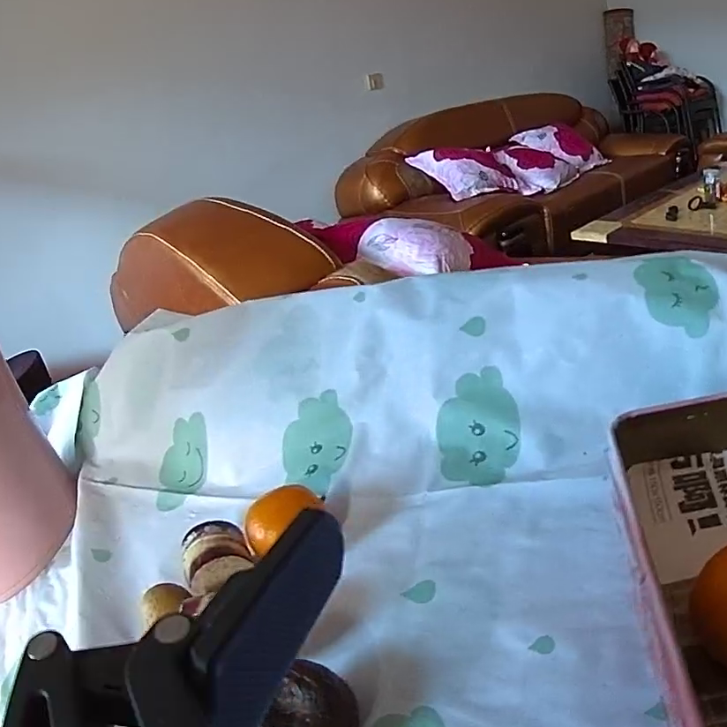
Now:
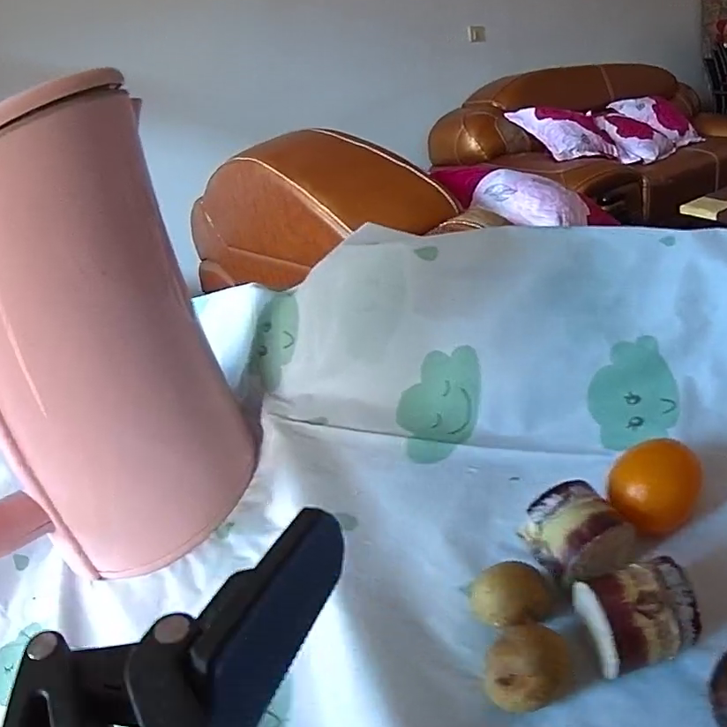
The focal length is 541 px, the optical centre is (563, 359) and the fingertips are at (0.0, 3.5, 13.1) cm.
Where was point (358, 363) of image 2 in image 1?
[137, 432]
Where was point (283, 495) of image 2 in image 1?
[75, 538]
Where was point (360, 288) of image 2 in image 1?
[137, 370]
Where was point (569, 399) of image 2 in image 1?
[268, 452]
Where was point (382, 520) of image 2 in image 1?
[127, 555]
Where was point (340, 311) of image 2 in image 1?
[124, 390]
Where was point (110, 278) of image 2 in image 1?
out of view
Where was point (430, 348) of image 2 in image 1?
[177, 415]
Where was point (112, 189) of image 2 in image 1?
out of view
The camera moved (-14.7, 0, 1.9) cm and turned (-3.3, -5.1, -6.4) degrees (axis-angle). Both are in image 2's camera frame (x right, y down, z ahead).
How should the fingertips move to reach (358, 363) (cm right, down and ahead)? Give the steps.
Same point in image 1: (137, 432)
Lens distortion: too large to triangulate
Estimated depth ≈ 27.7 cm
Right of the camera ≈ -11.0 cm
Down from the camera ≈ 0.2 cm
Offset = (right, down, depth) - fingertips = (-11.0, 0.2, 27.7) - (0.0, 3.5, 13.1) = (-11.0, -3.3, 14.6) cm
Between the fingers? no
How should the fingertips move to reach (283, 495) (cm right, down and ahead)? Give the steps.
Same point in image 1: (75, 538)
Lens distortion: too large to triangulate
Estimated depth ≈ 21.0 cm
Right of the camera ≈ -12.3 cm
Down from the camera ≈ 6.0 cm
Offset = (right, down, depth) - fingertips = (-12.3, 6.0, 21.0) - (0.0, 3.5, 13.1) = (-12.3, 2.5, 7.9) cm
Between the fingers? no
